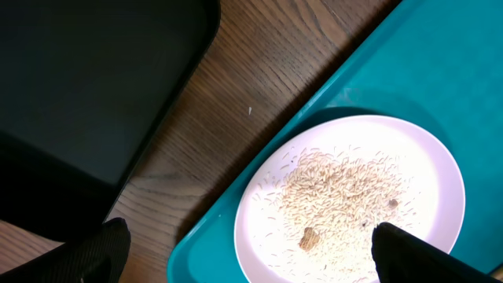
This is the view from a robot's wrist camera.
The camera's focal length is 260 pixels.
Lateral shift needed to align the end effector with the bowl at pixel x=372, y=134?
0.089 metres right
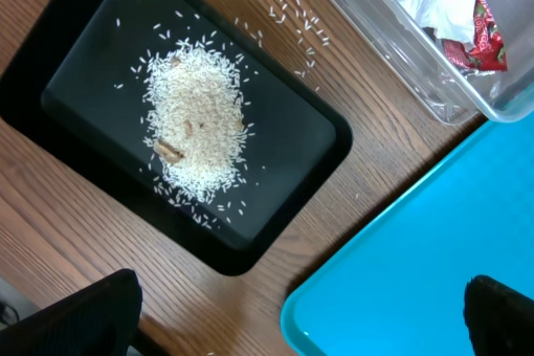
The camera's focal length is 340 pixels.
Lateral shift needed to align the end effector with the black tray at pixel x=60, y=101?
0.236 metres left
